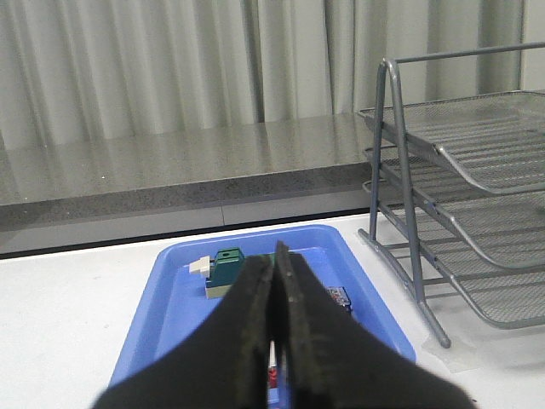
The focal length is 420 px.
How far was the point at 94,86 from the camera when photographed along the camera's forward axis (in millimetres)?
1247

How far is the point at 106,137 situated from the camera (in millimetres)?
1275

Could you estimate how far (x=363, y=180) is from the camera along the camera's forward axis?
0.735 meters

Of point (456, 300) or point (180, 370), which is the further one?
point (456, 300)

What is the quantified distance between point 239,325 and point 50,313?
560 millimetres

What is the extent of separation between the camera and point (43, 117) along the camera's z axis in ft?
4.106

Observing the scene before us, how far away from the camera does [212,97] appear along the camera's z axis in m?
1.289

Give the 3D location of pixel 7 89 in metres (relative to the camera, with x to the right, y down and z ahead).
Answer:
(-0.764, -0.275, 1.208)

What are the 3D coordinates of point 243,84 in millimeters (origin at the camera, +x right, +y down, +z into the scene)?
(-93, -311, 1290)

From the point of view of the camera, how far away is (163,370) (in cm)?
6.4

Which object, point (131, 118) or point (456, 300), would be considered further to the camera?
point (131, 118)

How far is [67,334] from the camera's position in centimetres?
49.3

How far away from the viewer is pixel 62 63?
4.019ft

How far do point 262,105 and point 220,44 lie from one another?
224 mm

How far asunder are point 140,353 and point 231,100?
39.63 inches

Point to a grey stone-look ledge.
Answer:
[171,171]

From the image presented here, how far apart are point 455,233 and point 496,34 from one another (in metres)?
1.156

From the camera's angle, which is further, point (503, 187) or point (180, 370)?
point (503, 187)
